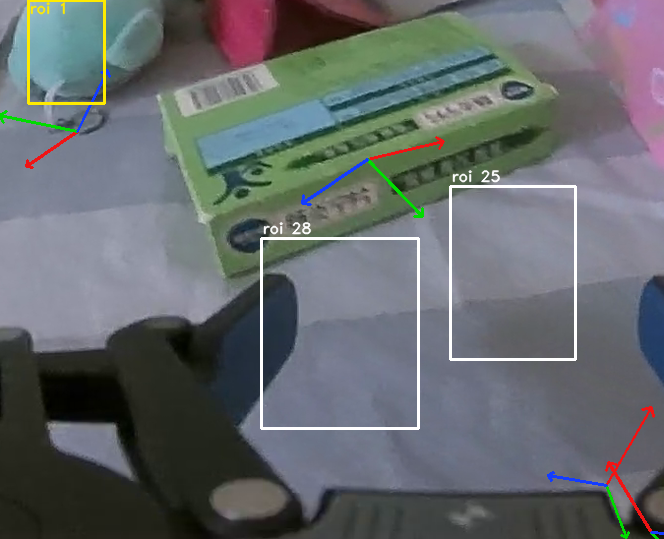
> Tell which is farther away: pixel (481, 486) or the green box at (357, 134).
green box at (357, 134)
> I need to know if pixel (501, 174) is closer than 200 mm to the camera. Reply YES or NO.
NO.
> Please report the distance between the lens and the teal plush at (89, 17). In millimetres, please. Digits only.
295
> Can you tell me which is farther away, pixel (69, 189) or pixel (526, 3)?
pixel (526, 3)
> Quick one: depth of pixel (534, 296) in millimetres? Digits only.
211
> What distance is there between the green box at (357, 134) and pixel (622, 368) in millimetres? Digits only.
110
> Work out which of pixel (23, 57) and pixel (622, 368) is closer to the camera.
pixel (622, 368)
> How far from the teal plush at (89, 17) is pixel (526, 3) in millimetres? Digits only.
215
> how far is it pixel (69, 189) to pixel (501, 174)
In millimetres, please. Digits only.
167
